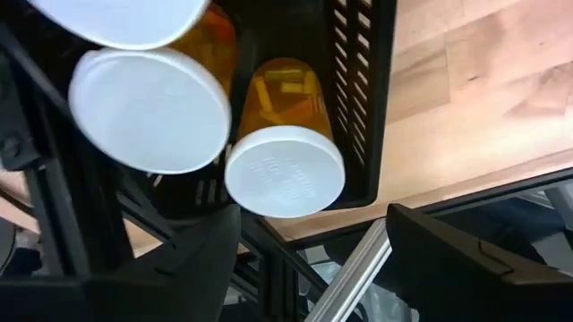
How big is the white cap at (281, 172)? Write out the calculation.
Actual size ≈ 4.3 cm
Edges: (226, 172), (344, 172)
Size in pixels = 344 - 226 = 118 px
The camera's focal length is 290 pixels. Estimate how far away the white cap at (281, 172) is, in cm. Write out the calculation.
Distance = focal length · actual size / size in pixels = 290 · 4.3 / 118 = 10.6 cm
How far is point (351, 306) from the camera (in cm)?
22.9
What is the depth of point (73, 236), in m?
0.105
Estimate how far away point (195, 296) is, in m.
0.068
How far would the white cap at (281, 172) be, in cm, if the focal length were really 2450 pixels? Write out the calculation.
Distance = focal length · actual size / size in pixels = 2450 · 4.3 / 118 = 89.3 cm
